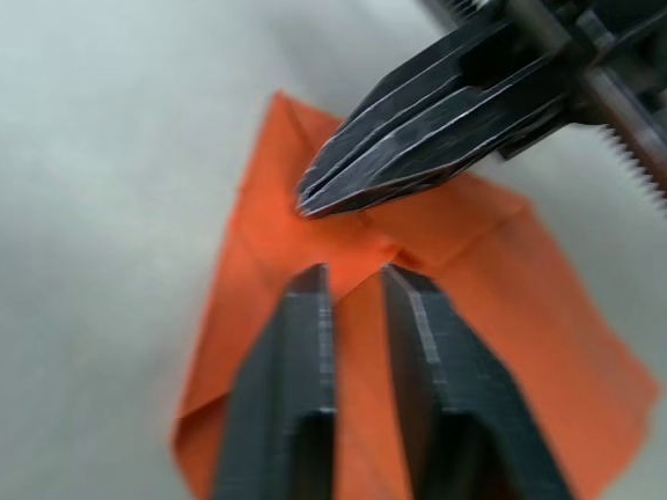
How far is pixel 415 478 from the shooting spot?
0.070m

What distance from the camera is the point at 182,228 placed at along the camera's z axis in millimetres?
108

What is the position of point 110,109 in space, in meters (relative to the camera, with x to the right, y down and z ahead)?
(-0.057, -0.036, 0.113)

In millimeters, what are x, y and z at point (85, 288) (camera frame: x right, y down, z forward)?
(-52, 8, 93)

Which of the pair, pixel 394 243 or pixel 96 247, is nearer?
pixel 96 247

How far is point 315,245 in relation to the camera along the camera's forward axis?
12.2 cm

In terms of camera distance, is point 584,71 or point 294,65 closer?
point 584,71

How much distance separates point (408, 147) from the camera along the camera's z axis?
11.1 cm

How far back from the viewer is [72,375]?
3.39 inches

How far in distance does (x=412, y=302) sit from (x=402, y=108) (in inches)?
2.22

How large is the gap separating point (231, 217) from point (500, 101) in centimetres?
7.2

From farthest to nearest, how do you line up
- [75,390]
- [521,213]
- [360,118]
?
[521,213] > [360,118] > [75,390]

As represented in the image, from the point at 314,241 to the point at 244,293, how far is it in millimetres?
25

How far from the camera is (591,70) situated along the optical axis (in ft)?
0.330

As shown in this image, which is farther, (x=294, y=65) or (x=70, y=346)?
(x=294, y=65)

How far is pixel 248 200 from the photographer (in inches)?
4.69

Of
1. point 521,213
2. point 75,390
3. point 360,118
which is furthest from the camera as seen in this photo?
point 521,213

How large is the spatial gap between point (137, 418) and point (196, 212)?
0.160 feet

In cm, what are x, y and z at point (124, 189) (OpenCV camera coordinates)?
(-5.0, -1.4, 10.6)

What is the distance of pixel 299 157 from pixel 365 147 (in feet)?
0.083

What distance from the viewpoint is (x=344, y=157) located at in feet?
0.376

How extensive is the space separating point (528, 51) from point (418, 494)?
10.1 centimetres

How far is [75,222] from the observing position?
0.098 metres
